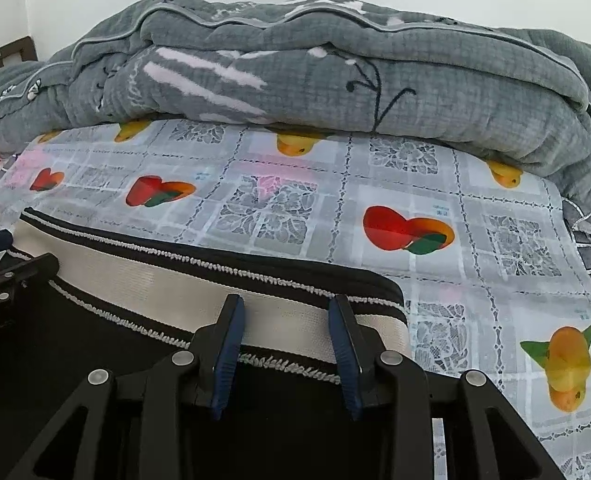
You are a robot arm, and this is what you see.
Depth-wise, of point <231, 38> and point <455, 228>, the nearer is point <455, 228>.
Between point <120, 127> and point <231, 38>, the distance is 21.2 centimetres.
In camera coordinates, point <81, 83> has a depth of 35.3 centimetres.
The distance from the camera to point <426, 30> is 20.8 centimetres.
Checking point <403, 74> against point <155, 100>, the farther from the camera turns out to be point <155, 100>.
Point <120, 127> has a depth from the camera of 34.4 centimetres.
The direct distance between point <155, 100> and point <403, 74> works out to 29.1 centimetres.
